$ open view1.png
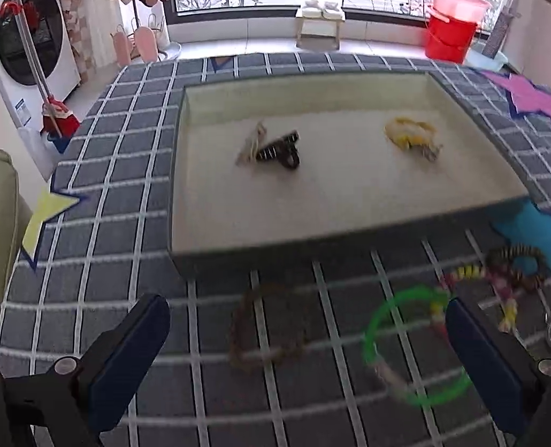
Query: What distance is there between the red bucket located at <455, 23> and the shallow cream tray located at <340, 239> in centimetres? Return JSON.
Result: {"result_cm": 188.4}
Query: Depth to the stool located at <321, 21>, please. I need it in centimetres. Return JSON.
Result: {"result_cm": 159.3}
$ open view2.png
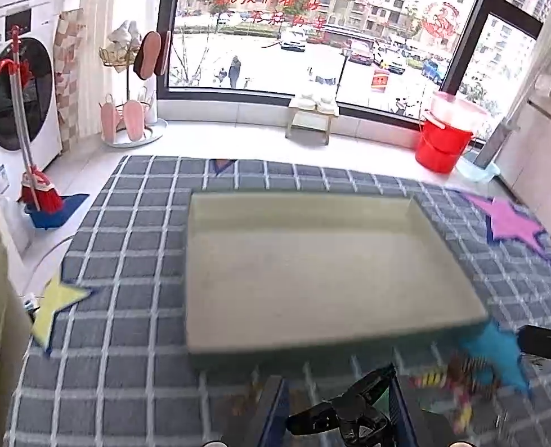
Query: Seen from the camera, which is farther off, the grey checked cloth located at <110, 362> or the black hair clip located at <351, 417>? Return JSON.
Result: {"result": "grey checked cloth"}
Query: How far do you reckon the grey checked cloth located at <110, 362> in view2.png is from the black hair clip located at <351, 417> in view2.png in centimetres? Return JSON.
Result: {"result_cm": 22.9}
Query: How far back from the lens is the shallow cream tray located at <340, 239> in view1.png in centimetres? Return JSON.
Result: {"result_cm": 20.4}
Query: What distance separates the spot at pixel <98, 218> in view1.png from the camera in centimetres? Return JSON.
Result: {"result_cm": 25.2}
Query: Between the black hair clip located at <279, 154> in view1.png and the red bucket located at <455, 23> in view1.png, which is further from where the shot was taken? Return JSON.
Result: {"result": "red bucket"}
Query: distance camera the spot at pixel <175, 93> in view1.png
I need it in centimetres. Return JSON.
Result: {"result_cm": 36.9}
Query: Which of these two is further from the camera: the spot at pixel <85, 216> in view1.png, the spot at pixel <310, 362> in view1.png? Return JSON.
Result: {"result": "spot at pixel <85, 216> in view1.png"}
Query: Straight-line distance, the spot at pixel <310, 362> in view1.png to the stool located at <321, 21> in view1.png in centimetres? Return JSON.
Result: {"result_cm": 187.9}
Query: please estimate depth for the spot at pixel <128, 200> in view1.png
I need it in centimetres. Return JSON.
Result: {"result_cm": 26.3}
